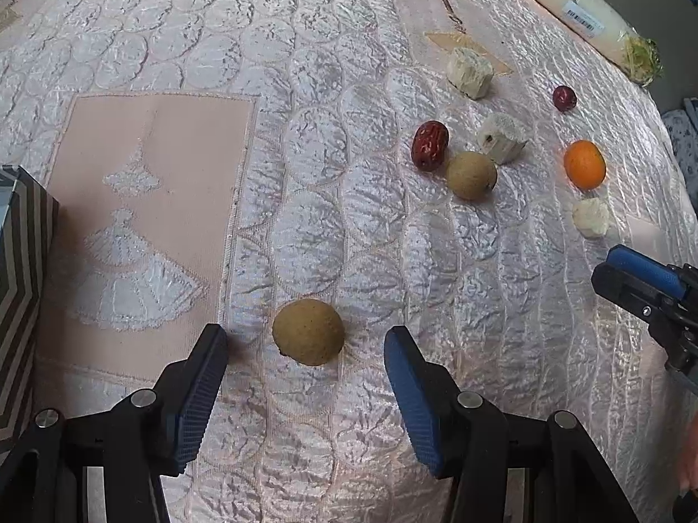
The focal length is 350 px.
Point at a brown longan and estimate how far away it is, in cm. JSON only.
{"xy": [307, 331], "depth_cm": 11.2}
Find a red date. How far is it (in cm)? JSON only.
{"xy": [430, 145], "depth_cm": 14.6}
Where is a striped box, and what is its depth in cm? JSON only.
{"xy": [13, 272], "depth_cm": 9.4}
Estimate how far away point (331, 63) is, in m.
0.171
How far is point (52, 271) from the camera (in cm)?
12.0
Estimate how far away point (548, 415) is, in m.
0.136
